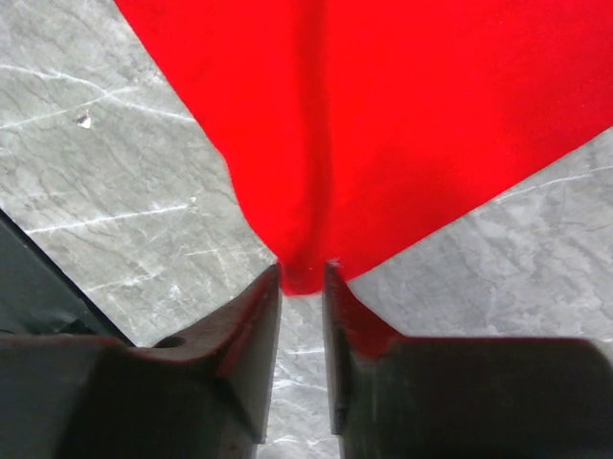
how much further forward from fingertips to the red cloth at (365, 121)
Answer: About 1.8 inches
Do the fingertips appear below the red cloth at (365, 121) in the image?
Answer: Yes
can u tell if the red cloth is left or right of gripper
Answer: Right
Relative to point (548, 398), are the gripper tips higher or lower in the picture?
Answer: Higher
